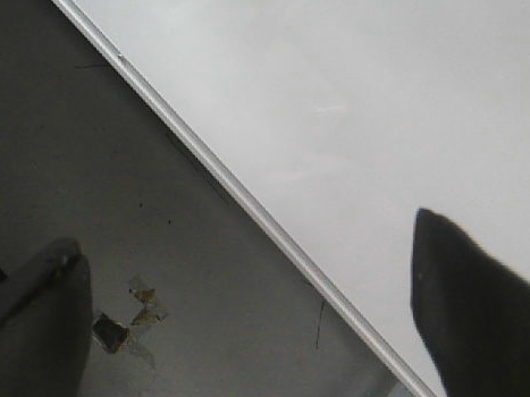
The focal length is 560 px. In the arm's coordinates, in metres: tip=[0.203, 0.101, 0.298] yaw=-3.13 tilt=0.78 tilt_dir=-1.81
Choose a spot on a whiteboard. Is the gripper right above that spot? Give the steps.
Whiteboard: at (339, 32)
Spot straight below the gripper: (123, 349)
Offset right in the picture ~ 0.114 m
Offset up in the picture ~ 0.196 m
Picture right, in the arm's axes = (cos(yaw), sin(yaw)) = (cos(-3.13), sin(-3.13)) = (-1.000, -0.012)
Picture up, in the arm's axes = (-sin(yaw), cos(yaw)) = (0.012, -1.000)
Move = offset right * picture right + offset up * picture up = 0.114 * (-1.000, -0.012) + 0.196 * (0.012, -1.000) = (-0.112, -0.197) m
Goal = tip + move = (0.203, 0.101) + (-0.112, -0.197) = (0.091, -0.096) m
Distance to move = sqrt((-0.112)**2 + (-0.197)**2) = 0.227 m
Lined up (within 0.02 m)? 0.227 >= 0.02, so no
